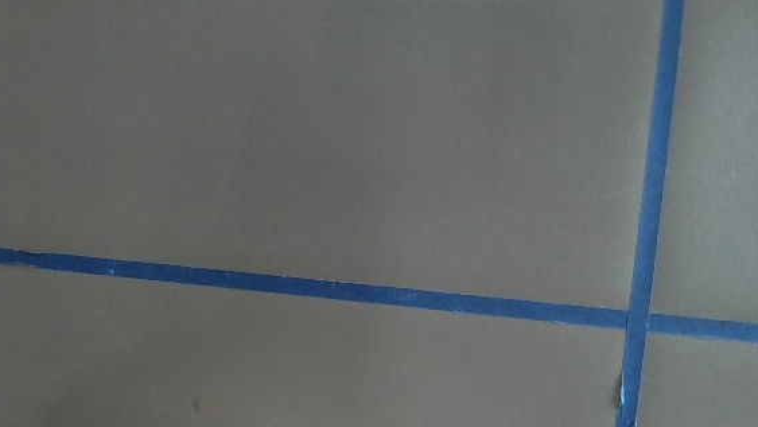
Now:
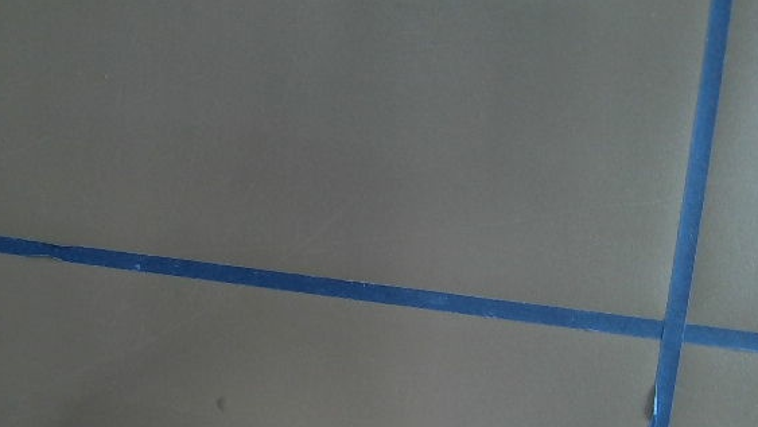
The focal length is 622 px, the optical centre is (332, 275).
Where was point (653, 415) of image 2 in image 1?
[621, 404]
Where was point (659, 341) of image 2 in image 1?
[624, 331]
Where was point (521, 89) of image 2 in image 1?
[482, 87]
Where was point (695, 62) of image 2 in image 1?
[651, 56]
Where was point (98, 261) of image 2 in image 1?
[73, 268]
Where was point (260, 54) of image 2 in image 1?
[226, 60]
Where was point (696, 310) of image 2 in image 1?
[660, 299]
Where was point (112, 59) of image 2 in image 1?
[81, 69]
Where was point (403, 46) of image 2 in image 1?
[365, 48]
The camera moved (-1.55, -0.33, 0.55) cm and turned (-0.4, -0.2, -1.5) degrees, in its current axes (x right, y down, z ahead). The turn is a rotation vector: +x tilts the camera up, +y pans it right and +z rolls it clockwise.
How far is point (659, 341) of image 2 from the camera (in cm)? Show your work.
In image 1: (624, 331)
Lens distortion: small
Without the rotation = (624, 331) rotated by (0.4, 0.2, 1.5) degrees = (625, 334)
Parallax in x = 625 - 659 = -34 px
Pixels from centre = 625 - 332 = 293 px
Depth = (focal length * move right - pixels from centre * move ahead) / parallax = (622 * (-1.55) - 293 * 0.55) / (-34) = (-964.1 - 161.15) / (-34) = -1125.25 / (-34) = 33.1 cm
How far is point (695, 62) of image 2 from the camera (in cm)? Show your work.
In image 1: (651, 56)
Lens distortion: small
Without the rotation = (651, 56) rotated by (0.4, 0.2, 1.5) degrees = (660, 59)
Parallax in x = 660 - 695 = -35 px
Pixels from centre = 660 - 332 = 328 px
Depth = (focal length * move right - pixels from centre * move ahead) / parallax = (622 * (-1.55) - 328 * 0.55) / (-35) = (-964.1 - 180.4) / (-35) = -1144.5 / (-35) = 32.7 cm
